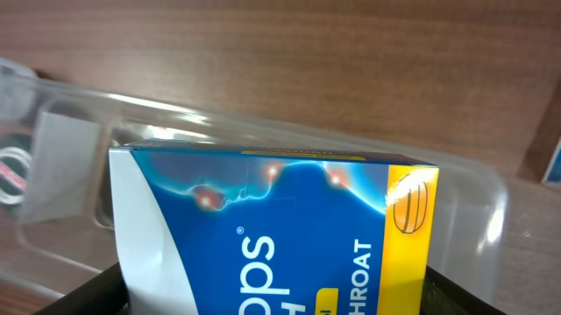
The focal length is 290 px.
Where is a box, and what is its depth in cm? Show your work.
Position in the image: (264, 230)
Edge pixels: (115, 226), (430, 228)
Size in pixels = sqrt((430 - 115)^2 + (228 - 226)^2) = 315 px
True size ≈ 7.5 cm
Distance = focal length * true size / size in pixels = 290 * 7.5 / 315 = 6.9 cm
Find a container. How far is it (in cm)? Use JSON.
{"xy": [76, 121], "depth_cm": 29.4}
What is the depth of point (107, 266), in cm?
27.7
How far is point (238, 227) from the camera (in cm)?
6.7
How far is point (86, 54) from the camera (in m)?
0.297
